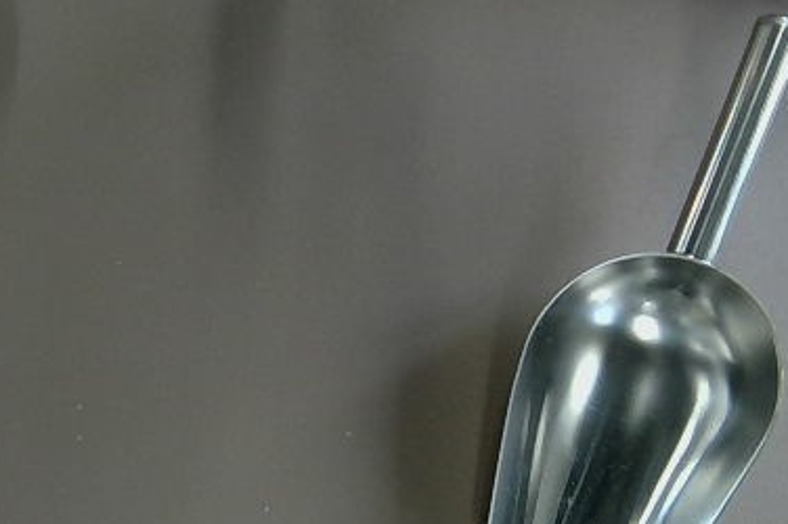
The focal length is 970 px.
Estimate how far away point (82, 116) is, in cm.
38.6
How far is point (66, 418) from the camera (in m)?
0.378
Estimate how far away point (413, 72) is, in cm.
39.8
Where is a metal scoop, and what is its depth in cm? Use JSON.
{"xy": [633, 447], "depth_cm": 37.2}
